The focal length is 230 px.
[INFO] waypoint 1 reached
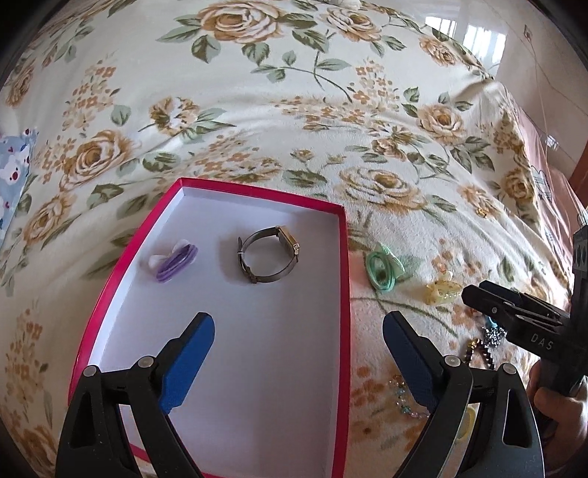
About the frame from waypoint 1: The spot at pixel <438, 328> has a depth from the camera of 19 cm.
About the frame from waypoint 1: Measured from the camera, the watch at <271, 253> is 24 cm away.
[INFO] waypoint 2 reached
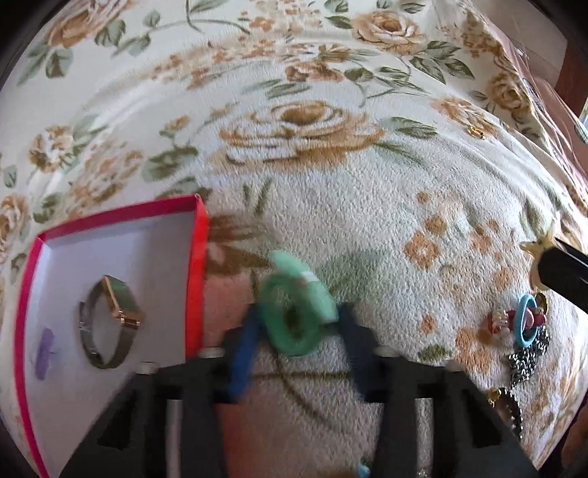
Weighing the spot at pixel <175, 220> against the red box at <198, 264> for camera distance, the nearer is the red box at <198, 264>.
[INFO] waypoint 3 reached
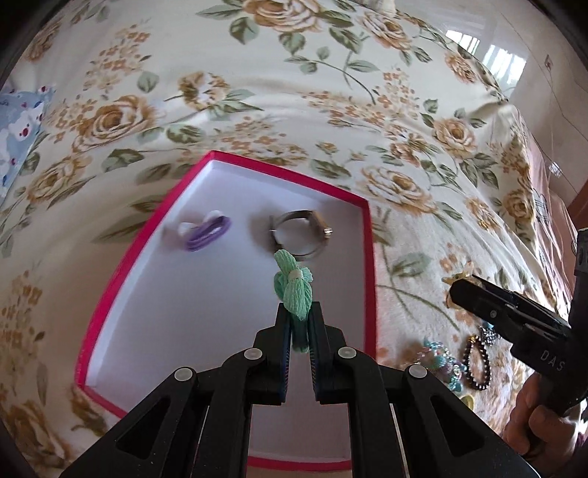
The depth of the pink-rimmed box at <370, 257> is 23 cm.
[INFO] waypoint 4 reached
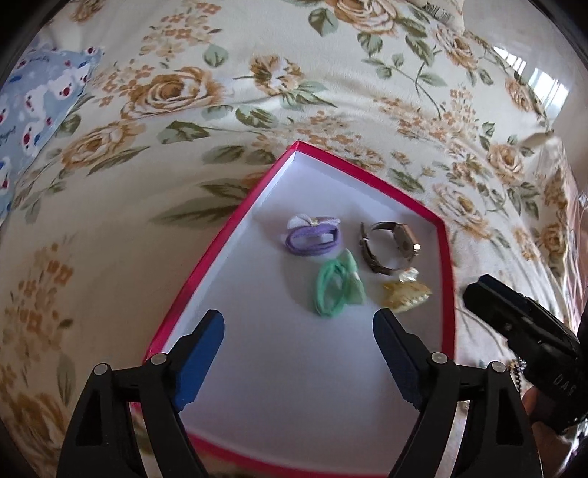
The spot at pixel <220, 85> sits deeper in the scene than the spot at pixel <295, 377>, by 18 cm.
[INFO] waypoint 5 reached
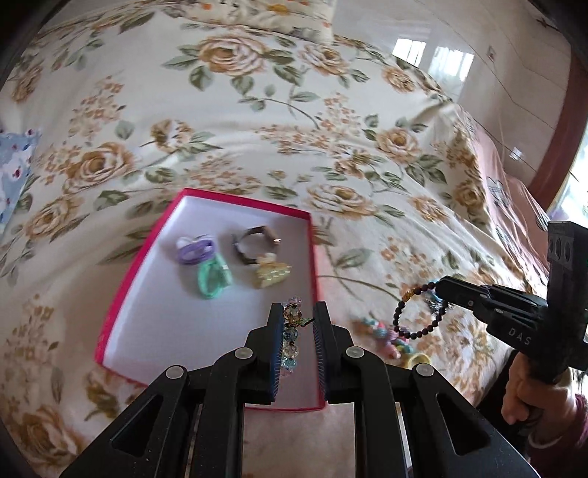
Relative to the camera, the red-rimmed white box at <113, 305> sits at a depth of 17 cm.
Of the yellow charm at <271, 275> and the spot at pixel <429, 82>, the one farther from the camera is the spot at pixel <429, 82>.
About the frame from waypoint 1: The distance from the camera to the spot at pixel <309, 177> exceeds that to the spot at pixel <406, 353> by 25 cm.
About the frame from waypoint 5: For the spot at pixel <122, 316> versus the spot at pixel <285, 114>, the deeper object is the spot at pixel <285, 114>.
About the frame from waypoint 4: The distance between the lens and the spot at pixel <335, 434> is 11 cm.
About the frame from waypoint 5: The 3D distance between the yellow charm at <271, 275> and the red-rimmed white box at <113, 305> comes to 18 cm.
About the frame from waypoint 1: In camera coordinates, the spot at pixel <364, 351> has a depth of 18 cm.
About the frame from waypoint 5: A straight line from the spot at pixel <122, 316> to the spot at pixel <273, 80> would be 57 cm long.
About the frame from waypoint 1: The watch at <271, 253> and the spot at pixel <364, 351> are 13 cm apart.
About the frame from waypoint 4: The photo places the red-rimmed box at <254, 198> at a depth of 19 cm.
